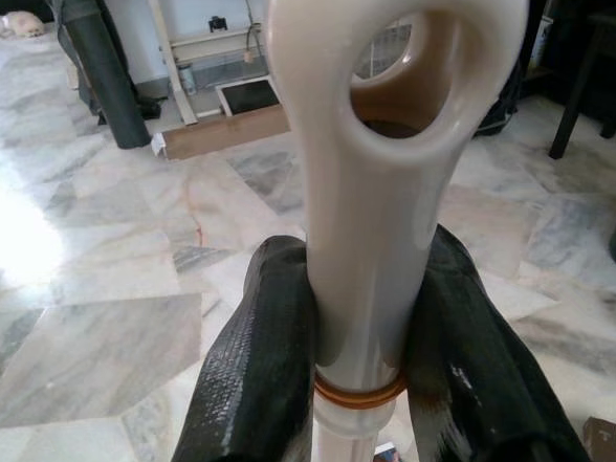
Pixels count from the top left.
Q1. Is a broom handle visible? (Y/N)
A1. Y

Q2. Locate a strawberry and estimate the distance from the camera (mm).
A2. This photo doesn't show any strawberry.

